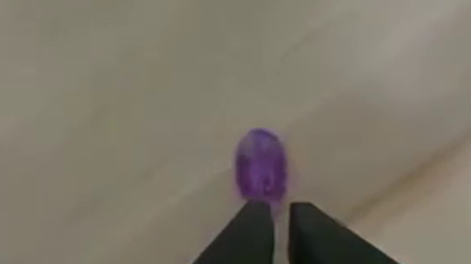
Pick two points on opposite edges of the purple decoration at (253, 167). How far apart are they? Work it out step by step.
Actual size ~ 1.5 cm
Opposite edges: (235, 167), (286, 167)
Size in pixels = 286 - 235 = 51 px
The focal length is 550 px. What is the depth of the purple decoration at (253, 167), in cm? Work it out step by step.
Distance from the camera = focal length * actual size / size in pixels = 550 * 1.5 / 51 = 16.2 cm
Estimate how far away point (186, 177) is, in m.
0.16
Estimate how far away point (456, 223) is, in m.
0.16
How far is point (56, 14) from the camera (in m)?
0.15
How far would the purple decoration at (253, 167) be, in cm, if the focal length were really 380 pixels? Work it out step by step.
Distance from the camera = focal length * actual size / size in pixels = 380 * 1.5 / 51 = 11.2 cm
